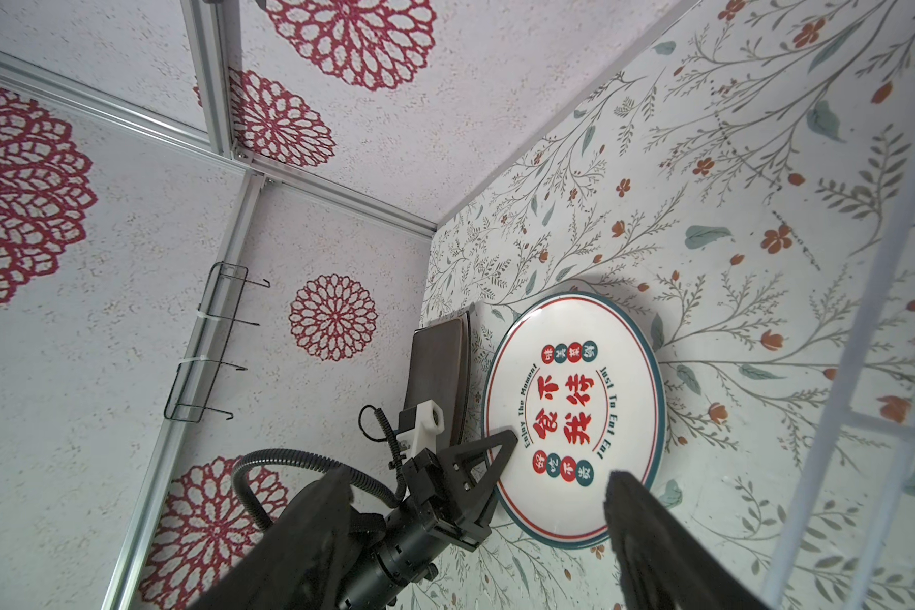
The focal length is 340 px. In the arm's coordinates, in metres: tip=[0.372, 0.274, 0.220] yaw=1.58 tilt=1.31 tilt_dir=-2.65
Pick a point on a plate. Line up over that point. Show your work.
Plate: at (572, 382)
Where the gripper would land: (800, 504)
Gap right in the image ≈ -0.132 m
Gap up in the image ≈ 0.099 m
Image right, in the arm's axes = (cos(yaw), sin(yaw)) = (cos(1.58), sin(1.58)) = (-0.009, 1.000)
Image up, in the arm's axes = (-sin(yaw), cos(yaw)) = (-1.000, -0.009)
Move = gap right × image right + gap up × image up = -0.132 × (-0.009, 1.000) + 0.099 × (-1.000, -0.009) = (-0.098, -0.133) m
Target = tip + move = (0.372, 0.274) + (-0.098, -0.133) = (0.274, 0.141) m
Distance to move = √((-0.098)² + (-0.133)²) = 0.165 m
Lined up before the move (within 0.02 m)? 0.165 ≥ 0.02, so no
